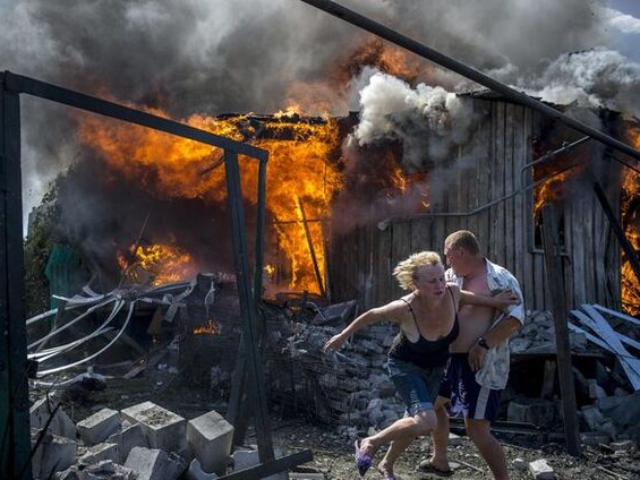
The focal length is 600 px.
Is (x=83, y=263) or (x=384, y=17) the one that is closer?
(x=83, y=263)

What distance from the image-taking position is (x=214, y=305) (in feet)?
30.3

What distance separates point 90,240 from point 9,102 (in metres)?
11.6

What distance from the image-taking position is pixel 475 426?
459 cm

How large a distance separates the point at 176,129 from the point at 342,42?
539 inches

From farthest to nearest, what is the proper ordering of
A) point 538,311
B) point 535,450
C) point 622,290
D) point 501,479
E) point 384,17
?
1. point 384,17
2. point 622,290
3. point 538,311
4. point 535,450
5. point 501,479

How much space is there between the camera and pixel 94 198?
47.4 ft

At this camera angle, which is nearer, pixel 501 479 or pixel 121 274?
pixel 501 479

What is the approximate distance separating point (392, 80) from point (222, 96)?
602 cm

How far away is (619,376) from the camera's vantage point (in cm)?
825

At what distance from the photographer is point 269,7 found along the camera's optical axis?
57.6 ft

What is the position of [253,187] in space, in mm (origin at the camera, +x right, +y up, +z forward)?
(-1580, 1246, 14138)

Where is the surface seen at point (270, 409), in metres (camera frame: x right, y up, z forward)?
(-0.65, -2.21, 7.81)

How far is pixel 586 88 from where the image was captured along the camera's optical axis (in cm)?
1207

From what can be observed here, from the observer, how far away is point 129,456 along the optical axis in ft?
14.8

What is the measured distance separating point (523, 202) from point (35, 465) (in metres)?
9.04

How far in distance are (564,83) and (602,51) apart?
1.43 m

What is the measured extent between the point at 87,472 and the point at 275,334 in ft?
13.8

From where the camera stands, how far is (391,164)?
39.3 feet

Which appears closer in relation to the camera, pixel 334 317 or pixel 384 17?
pixel 334 317

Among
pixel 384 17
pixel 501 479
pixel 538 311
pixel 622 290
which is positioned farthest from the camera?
pixel 384 17

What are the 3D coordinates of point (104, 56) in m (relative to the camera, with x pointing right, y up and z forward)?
(-5.59, 4.78, 15.58)

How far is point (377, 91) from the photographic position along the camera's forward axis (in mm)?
11550
